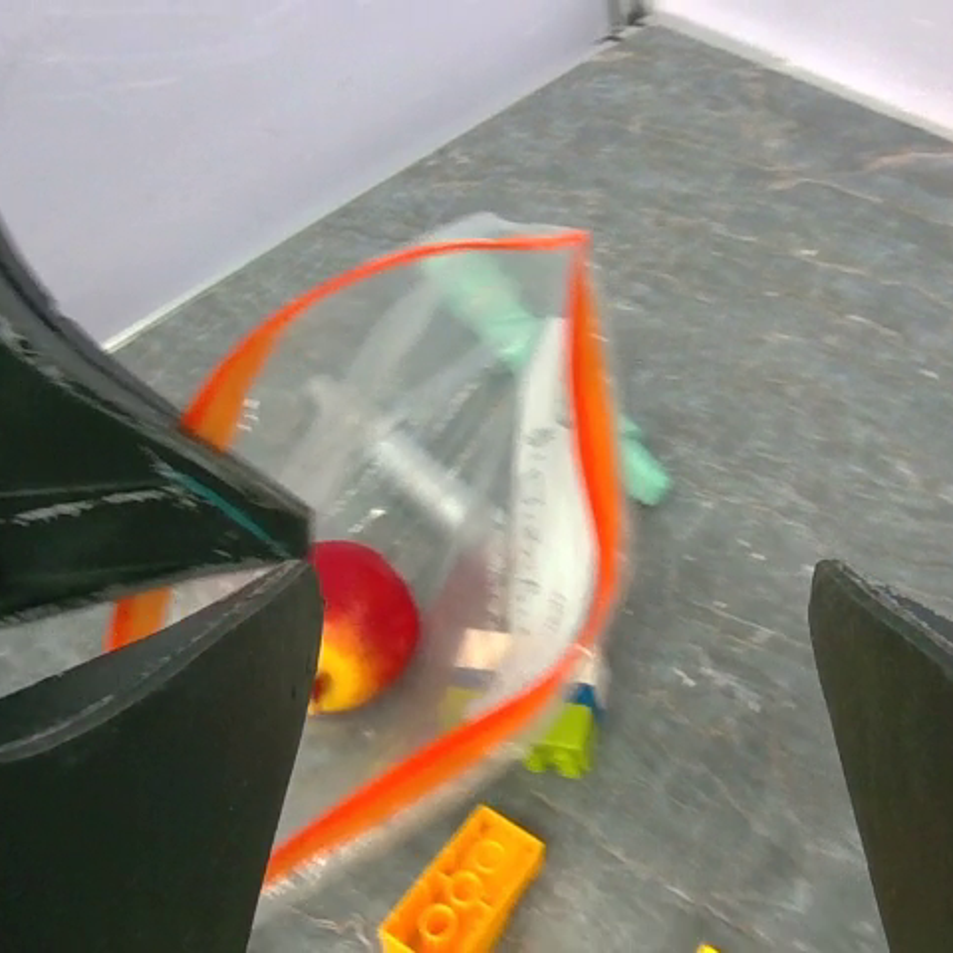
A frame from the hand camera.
Hauling the red fruit near (362,620) over to the small green block near (566,737), which side of the red fruit near (362,620) is the leading side, left or right?
right
Trimming the picture from its left side, which would disappear sooner: the small green block near (566,737) or the red fruit near (362,620)?
the red fruit
